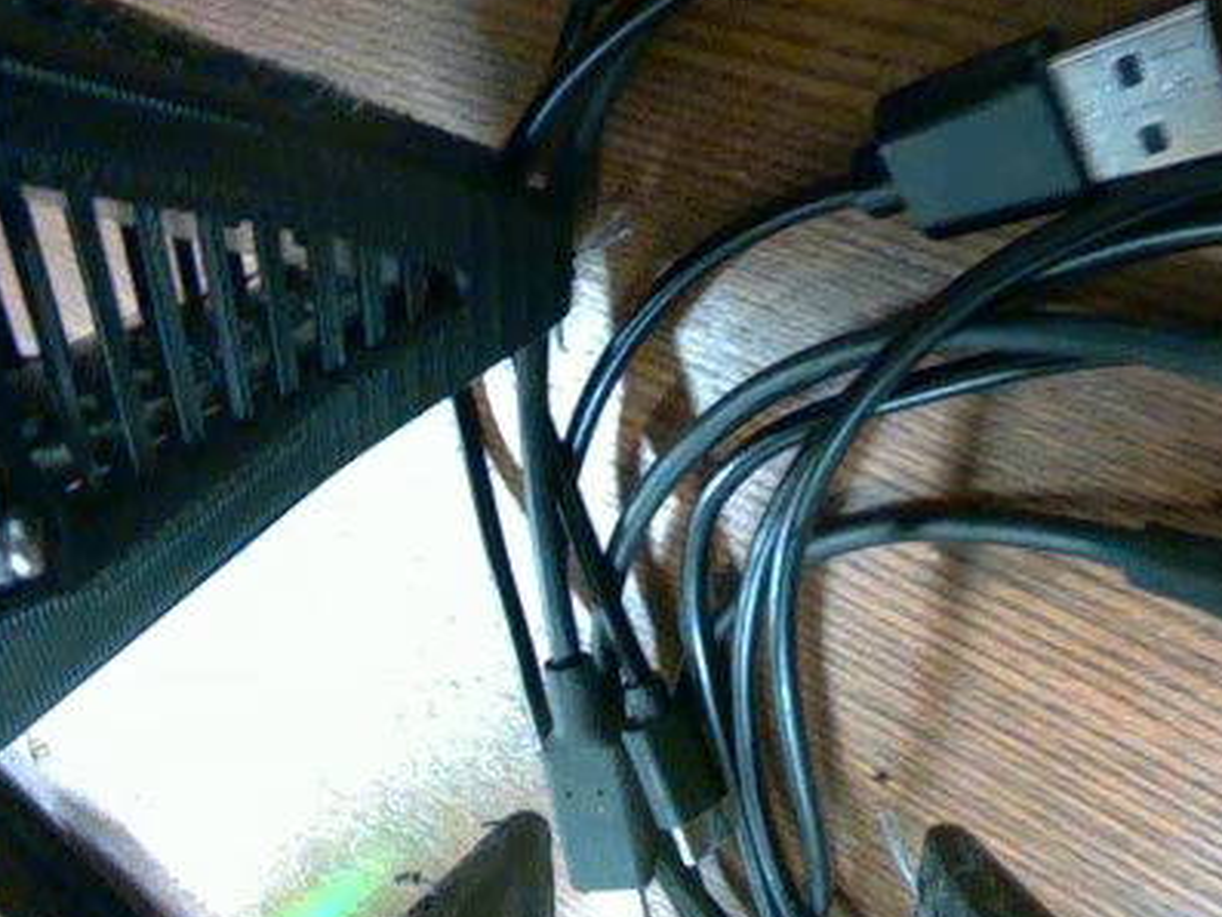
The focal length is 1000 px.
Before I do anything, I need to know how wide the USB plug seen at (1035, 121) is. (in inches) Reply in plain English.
The span of the USB plug seen at (1035, 121) from edge to edge is 0.6 inches.

